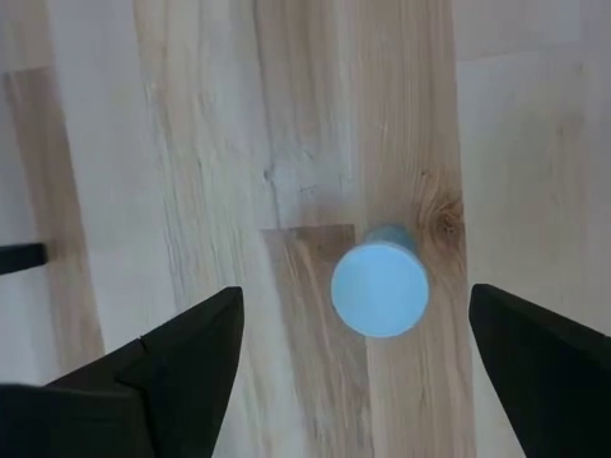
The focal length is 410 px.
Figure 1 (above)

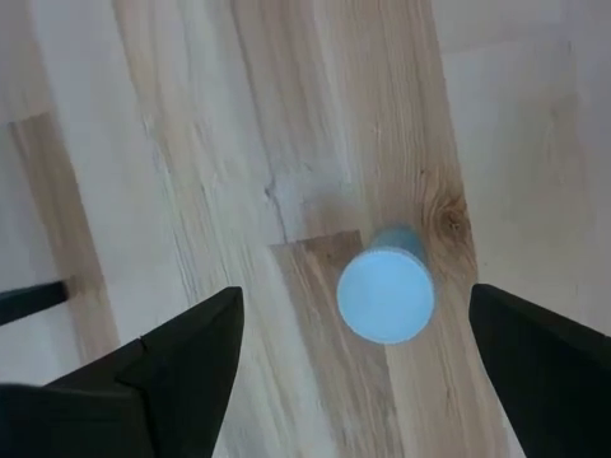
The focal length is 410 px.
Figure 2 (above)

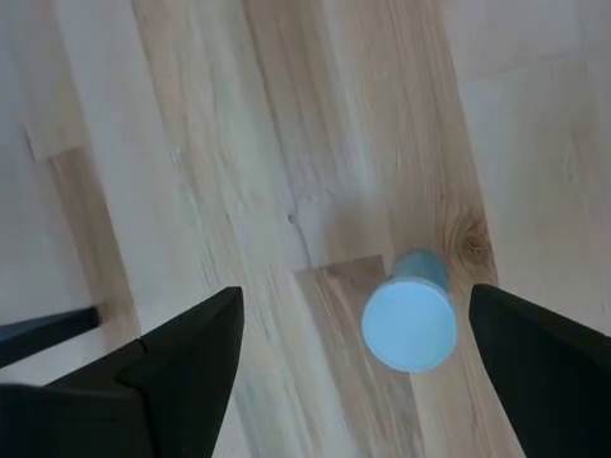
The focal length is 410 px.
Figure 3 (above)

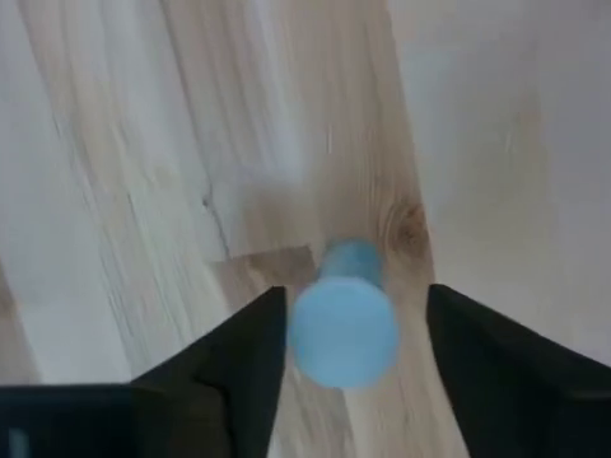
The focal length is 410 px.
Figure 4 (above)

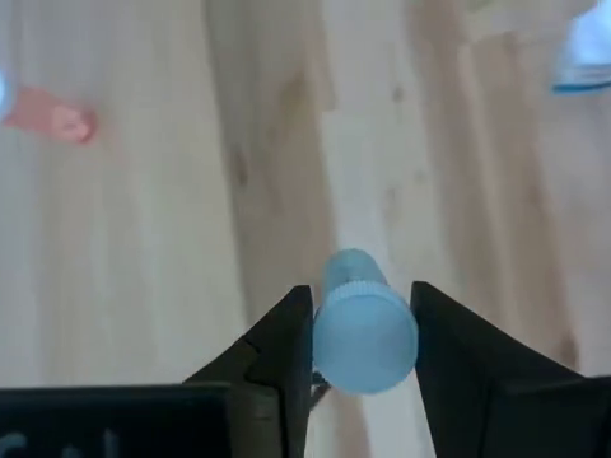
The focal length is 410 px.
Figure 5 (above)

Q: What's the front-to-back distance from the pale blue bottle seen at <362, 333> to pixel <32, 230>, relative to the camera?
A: About 0.172 m.
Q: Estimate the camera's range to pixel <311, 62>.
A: About 0.383 m.
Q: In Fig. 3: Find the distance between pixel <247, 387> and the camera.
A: About 0.202 m.
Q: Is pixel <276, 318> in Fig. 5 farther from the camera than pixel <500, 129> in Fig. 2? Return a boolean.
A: False
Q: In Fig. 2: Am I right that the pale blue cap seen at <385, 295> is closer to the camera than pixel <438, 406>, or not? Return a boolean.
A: True
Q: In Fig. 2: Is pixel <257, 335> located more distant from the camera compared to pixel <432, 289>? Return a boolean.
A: True
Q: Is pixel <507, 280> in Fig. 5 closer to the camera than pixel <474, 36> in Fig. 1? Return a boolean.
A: False
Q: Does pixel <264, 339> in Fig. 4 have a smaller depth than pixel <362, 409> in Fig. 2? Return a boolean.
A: True
